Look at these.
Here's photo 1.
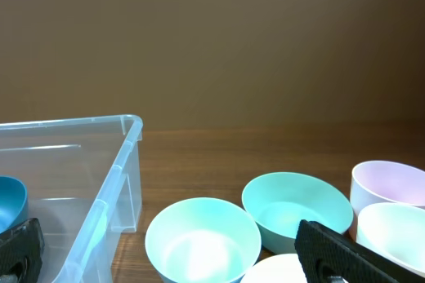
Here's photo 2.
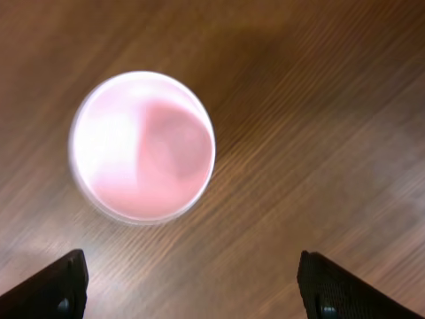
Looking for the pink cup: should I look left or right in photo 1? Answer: right
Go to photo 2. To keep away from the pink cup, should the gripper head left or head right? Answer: right
